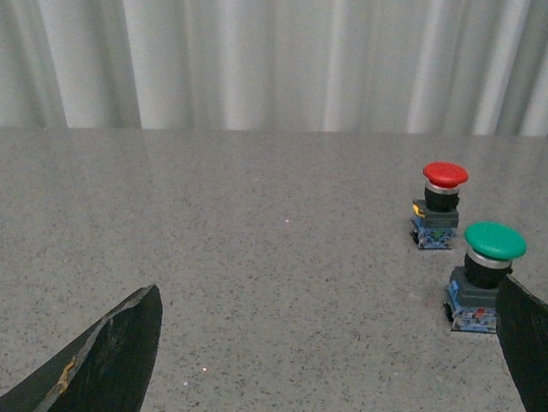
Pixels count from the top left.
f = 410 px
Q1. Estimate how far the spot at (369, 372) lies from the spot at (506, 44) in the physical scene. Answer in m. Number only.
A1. 0.556

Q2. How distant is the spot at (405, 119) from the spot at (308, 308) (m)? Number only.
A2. 0.455

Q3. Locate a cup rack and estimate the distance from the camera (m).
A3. no cup rack in view

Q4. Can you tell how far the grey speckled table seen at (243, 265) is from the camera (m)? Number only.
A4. 0.358

